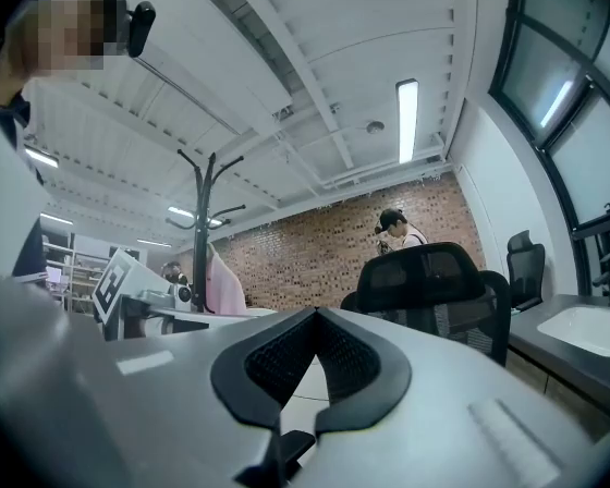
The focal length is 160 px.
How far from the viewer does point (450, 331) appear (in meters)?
0.321

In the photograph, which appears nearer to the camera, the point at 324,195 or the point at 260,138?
the point at 260,138

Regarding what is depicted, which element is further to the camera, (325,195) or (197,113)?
(325,195)

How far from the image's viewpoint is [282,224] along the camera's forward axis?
3454 millimetres

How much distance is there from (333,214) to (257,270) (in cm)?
204.4

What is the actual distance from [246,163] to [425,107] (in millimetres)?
2677

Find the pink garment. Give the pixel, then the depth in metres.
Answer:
[226,283], 0.502 metres

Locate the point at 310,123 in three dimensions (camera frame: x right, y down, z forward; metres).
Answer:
(0.054, -1.482, 1.733)

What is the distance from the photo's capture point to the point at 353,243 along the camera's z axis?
2.668 meters

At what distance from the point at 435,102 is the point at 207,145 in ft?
10.022

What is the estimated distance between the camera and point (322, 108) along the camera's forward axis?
4.398ft

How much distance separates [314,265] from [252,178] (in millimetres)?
1914

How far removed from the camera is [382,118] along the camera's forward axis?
1.608m

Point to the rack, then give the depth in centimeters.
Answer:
(200,230), 60.0 centimeters

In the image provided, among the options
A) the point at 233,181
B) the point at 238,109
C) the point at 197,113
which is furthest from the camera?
the point at 233,181

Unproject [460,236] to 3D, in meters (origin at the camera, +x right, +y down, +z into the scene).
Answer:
(2.299, -0.063, 1.858)

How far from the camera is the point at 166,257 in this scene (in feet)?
17.204

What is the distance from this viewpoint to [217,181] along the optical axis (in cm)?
268.7

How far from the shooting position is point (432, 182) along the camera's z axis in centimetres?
213.7
